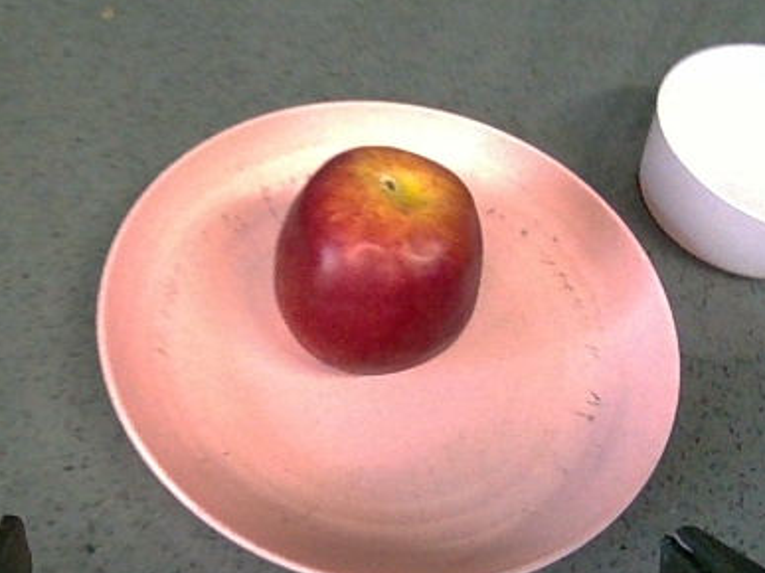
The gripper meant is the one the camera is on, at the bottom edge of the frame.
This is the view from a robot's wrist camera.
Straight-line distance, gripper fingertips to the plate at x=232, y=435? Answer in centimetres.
20.3 cm

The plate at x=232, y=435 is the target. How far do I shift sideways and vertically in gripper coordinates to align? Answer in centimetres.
left 2.2 cm; down 9.9 cm

